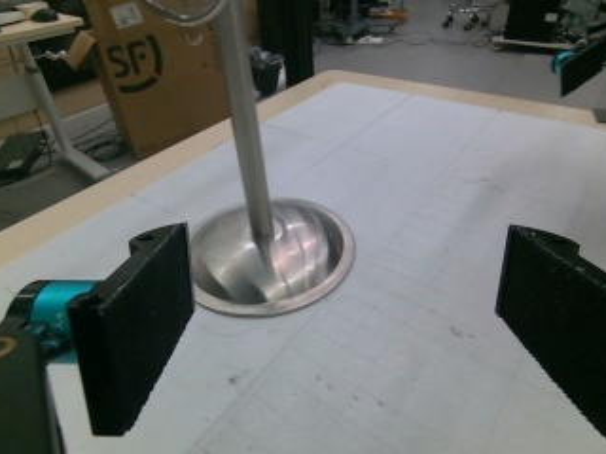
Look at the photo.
how much further back is the surface at [421, 23] compared to the surface at [216, 415]
Round it.
The surface at [421, 23] is farther by 137in.
distance camera the surface at [489, 87]
Round it.
93in or so.
Estimate depth: the surface at [514, 352]. Round it.
10in.
